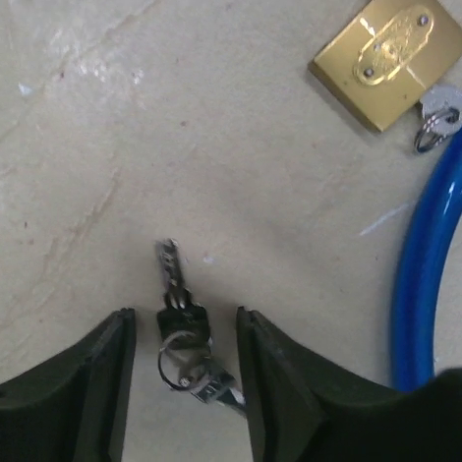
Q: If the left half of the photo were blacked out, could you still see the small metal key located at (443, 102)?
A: yes
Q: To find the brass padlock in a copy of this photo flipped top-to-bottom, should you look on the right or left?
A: right
